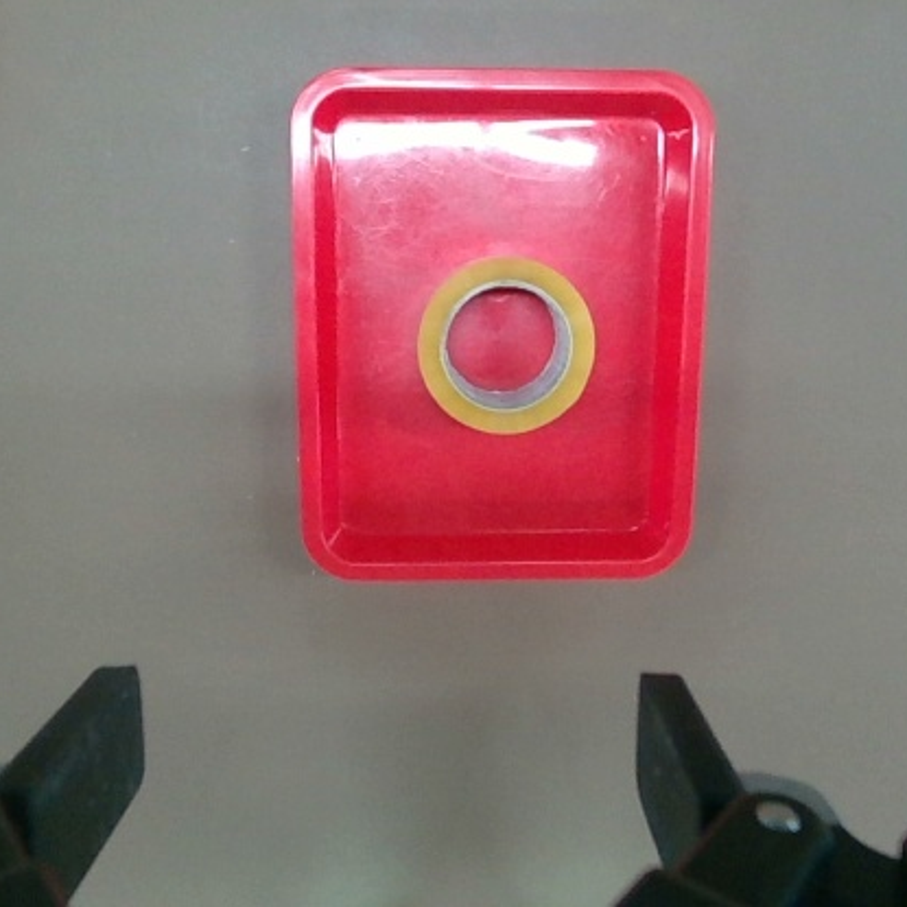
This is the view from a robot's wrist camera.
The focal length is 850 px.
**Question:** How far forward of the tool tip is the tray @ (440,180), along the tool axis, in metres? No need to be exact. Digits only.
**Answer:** 0.41

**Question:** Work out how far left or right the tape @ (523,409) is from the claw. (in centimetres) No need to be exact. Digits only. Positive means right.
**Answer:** 6

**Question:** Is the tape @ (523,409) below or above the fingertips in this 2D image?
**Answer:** above

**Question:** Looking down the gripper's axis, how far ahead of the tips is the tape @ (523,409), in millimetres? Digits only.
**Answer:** 390

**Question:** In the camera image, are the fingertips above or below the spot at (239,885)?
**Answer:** above

